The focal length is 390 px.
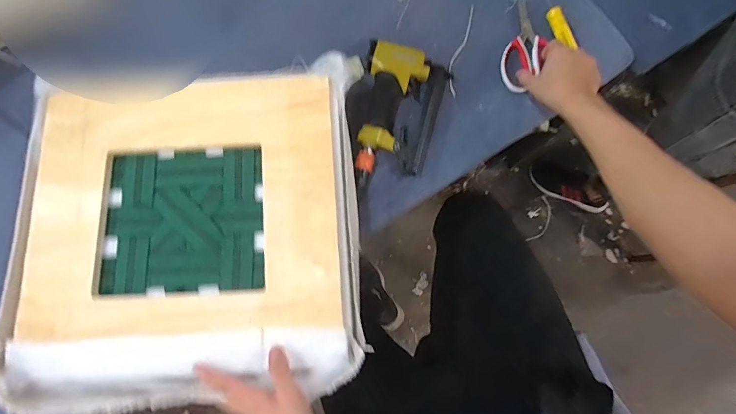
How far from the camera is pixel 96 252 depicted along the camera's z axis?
0.546m

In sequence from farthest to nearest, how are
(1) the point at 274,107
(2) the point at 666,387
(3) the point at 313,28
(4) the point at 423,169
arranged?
(2) the point at 666,387
(3) the point at 313,28
(4) the point at 423,169
(1) the point at 274,107

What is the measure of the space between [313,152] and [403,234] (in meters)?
0.873

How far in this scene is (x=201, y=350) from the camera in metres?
0.495

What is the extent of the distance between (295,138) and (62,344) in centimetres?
40.6

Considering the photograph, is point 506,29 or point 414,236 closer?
point 506,29

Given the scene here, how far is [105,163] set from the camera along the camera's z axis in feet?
1.855

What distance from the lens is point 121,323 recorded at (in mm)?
521

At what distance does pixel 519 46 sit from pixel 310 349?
22.61 inches

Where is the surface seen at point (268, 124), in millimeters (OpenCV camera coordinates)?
(-143, -119, 561)

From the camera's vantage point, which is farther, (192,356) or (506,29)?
(506,29)

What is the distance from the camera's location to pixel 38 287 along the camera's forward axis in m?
0.538

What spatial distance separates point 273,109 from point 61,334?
410 mm

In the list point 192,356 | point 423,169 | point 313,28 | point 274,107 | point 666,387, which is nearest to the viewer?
point 192,356

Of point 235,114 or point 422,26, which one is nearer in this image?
point 235,114

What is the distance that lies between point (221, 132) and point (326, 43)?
26.5 cm

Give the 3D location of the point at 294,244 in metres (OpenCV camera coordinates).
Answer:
(-0.099, 0.050, 0.528)

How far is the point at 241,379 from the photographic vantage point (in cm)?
47.5

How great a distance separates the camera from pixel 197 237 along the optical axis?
553mm

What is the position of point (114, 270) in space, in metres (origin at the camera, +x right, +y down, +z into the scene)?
(-0.352, 0.088, 0.547)

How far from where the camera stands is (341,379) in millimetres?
459

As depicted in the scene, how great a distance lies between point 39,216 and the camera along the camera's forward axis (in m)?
0.550

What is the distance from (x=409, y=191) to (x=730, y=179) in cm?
109.0
